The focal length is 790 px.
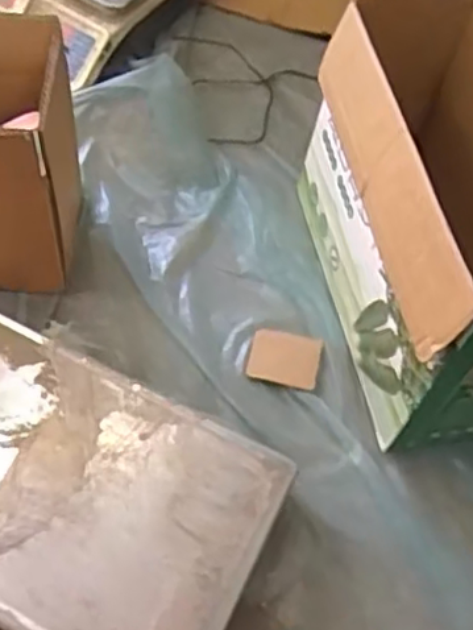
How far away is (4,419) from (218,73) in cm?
61.7

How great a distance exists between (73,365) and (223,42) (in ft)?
1.93

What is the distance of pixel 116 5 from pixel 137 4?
28mm

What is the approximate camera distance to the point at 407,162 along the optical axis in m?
0.66

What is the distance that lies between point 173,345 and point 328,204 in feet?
0.75

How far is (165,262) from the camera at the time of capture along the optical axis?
911 mm

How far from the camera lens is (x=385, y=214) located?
72.5 centimetres

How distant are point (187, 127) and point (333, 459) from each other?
452mm

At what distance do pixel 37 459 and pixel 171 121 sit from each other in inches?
19.22

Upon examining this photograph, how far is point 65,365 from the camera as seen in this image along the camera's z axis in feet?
2.34

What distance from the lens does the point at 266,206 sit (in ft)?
3.17

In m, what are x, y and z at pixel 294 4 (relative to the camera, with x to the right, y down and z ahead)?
(0.086, -0.473, 1.207)

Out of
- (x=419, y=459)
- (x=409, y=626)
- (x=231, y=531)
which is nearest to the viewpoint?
(x=231, y=531)

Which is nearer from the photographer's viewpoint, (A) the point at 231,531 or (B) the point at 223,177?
(A) the point at 231,531

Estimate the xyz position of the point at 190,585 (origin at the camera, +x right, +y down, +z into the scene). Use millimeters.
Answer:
(-37, 213, 626)

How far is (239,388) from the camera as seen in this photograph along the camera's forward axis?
83.3 cm

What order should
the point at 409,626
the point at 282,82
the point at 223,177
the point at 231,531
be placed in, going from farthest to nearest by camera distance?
the point at 282,82 > the point at 223,177 > the point at 409,626 > the point at 231,531

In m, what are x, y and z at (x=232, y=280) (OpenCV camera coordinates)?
(-0.006, -0.041, 0.907)

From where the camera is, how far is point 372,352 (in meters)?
0.80

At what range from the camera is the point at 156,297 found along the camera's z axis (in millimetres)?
882

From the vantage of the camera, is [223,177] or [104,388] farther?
[223,177]

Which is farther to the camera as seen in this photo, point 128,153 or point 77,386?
point 128,153

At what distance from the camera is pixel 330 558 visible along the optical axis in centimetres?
74.6
